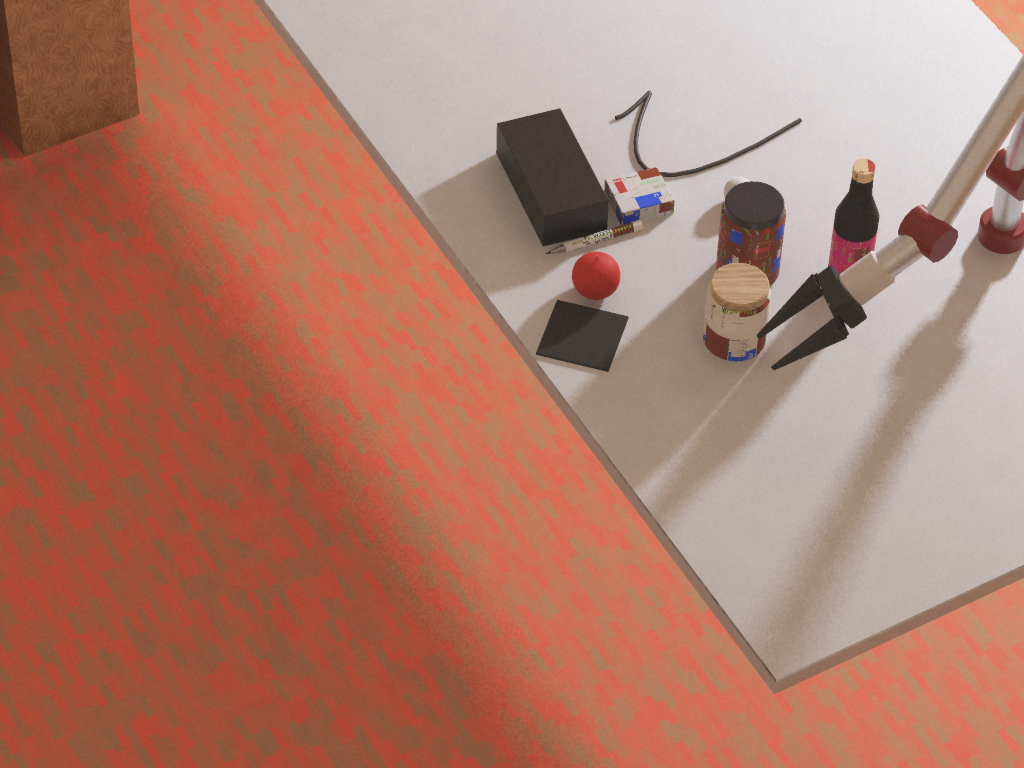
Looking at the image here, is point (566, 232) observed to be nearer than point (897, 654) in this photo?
Yes

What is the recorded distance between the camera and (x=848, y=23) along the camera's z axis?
16.020ft

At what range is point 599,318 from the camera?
448.0 cm

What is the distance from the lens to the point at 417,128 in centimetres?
472.0

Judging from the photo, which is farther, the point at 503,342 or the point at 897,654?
the point at 503,342

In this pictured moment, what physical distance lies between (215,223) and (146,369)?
1.169ft

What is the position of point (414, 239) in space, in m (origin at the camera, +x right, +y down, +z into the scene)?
(-0.171, -0.254, 5.756)

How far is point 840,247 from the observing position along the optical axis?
4449 millimetres

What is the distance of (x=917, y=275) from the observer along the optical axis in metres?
4.550

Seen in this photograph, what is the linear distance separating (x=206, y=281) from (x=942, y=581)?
6.179 feet

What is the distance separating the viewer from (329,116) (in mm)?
5953

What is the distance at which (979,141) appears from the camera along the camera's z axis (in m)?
4.247

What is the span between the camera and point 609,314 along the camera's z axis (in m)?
4.485

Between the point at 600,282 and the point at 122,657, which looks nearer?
the point at 600,282

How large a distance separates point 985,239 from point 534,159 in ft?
2.098

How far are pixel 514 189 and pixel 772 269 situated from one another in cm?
39.9

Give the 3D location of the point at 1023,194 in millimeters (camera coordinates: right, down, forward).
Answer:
(701, -260, 4494)
